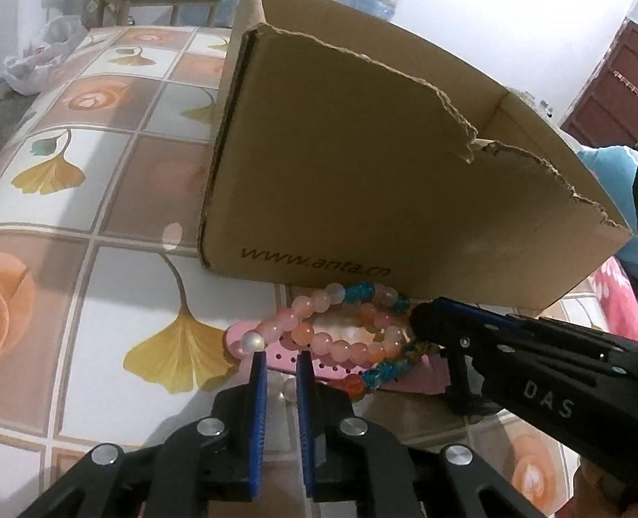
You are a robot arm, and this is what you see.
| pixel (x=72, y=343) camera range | 11.3 centimeters. |
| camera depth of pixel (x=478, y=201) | 14.0 centimeters. |
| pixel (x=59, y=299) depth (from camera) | 12.1 centimeters. |
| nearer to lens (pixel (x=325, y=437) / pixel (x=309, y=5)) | Pixel (x=325, y=437). |
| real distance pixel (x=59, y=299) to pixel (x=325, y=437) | 13.1 centimeters. |
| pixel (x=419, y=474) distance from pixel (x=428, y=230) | 11.2 centimeters. |
